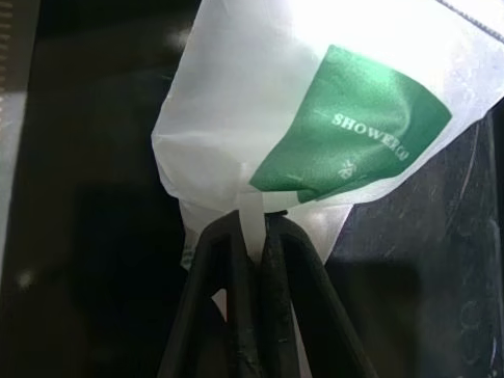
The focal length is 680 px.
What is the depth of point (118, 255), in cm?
15.8
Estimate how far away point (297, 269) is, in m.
0.114
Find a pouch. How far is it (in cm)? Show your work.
Location: (336, 108)
Edge pixels: (180, 59), (441, 149)
Size in pixels = sqrt((441 - 180)**2 + (149 - 59)**2) = 276 px
Real size ~ 4.7 cm
Depth = focal length * real size / size in pixels = 680 * 4.7 / 276 = 11.6 cm
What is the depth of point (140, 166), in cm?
15.3
